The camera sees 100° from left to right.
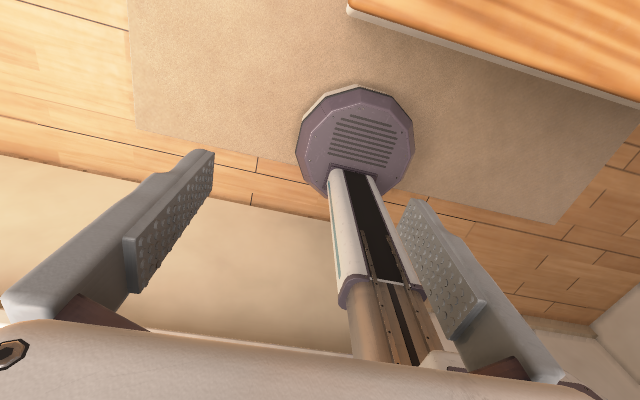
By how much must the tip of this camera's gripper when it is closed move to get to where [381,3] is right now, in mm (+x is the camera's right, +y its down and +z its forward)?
(120, -369, 368)

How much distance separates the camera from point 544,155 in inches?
57.15

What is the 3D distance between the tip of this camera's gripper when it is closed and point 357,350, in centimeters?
48.2

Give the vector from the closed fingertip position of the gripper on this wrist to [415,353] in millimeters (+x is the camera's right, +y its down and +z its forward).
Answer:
(179, 285, 351)

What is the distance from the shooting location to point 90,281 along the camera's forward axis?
0.06 metres

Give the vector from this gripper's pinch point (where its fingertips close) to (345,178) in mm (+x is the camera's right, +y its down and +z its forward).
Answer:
(108, -85, 964)

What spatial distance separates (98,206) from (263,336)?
958mm

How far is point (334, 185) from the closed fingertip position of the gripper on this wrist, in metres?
0.92

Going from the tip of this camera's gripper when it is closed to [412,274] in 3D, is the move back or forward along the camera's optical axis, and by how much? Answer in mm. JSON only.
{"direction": "forward", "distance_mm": 544}

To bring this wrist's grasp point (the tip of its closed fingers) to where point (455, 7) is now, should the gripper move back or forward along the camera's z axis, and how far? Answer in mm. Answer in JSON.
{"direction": "forward", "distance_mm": 374}

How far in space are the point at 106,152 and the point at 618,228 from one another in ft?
10.08

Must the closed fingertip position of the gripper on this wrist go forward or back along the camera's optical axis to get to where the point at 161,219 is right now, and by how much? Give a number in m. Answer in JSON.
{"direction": "back", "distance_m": 0.059}

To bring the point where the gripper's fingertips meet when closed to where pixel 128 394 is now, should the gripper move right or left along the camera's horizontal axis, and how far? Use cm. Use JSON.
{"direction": "left", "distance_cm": 2.1}

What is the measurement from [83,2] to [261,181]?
1024 millimetres

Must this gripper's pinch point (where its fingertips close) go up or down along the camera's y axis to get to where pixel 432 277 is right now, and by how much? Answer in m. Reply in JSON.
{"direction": "down", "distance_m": 0.036}

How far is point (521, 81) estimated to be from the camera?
1.26 m

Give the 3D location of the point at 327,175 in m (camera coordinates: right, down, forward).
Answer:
(0.034, -0.110, 1.218)

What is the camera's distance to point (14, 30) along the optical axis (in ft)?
3.72

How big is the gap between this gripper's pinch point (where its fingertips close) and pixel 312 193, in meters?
1.41

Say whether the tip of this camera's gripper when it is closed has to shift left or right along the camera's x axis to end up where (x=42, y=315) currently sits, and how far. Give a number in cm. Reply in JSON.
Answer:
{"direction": "left", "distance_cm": 5.0}
